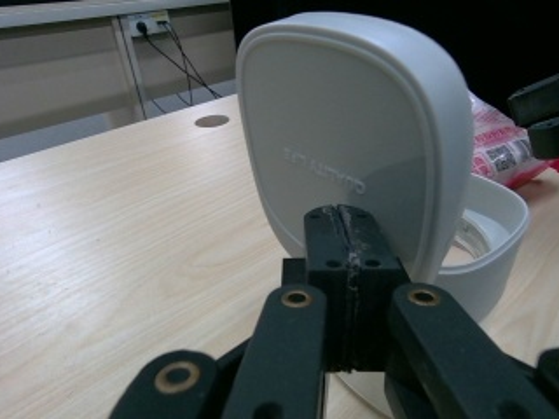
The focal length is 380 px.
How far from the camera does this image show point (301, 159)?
96 mm

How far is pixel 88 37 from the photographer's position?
154.3 cm

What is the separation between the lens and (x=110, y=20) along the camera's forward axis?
1.547m

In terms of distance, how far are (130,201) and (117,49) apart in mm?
1480

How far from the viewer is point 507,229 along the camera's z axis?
0.157 m

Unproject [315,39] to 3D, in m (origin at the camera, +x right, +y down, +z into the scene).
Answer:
(0.007, -0.033, 0.074)

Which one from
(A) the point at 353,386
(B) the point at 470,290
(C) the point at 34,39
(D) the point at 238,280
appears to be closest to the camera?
(B) the point at 470,290

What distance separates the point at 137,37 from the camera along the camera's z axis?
161.4 cm

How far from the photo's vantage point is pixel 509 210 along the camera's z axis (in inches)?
6.13

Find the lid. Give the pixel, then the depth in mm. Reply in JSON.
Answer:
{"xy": [355, 123], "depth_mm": 76}

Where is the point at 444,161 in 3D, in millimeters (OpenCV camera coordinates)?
(30, -9, 66)

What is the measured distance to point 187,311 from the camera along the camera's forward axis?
0.839 feet

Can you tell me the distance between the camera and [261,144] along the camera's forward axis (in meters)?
0.111

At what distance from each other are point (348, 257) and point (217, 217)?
10.89 inches

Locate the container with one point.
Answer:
(493,236)

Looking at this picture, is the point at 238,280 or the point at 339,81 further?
the point at 238,280

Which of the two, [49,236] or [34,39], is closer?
[49,236]

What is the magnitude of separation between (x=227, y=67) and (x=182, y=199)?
1.627 m

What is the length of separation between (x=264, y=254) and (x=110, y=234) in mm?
140
